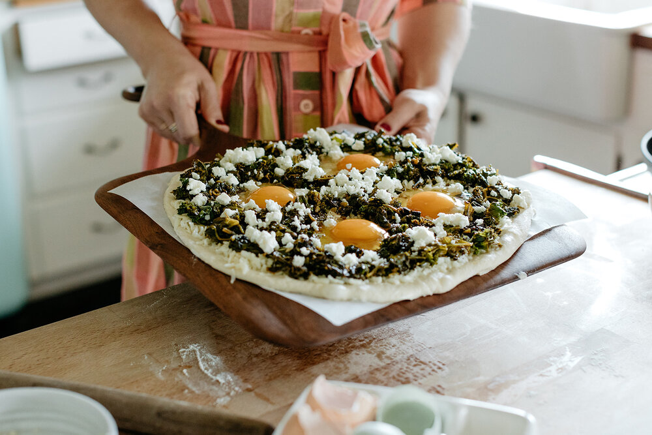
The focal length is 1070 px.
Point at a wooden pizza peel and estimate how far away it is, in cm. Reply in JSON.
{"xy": [283, 310], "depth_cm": 82.8}
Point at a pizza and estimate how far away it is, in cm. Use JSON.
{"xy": [348, 216], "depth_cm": 96.7}
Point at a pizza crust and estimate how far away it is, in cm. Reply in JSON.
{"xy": [351, 287], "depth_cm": 84.4}
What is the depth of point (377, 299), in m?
0.838
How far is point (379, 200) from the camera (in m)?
0.973
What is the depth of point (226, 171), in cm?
102.5
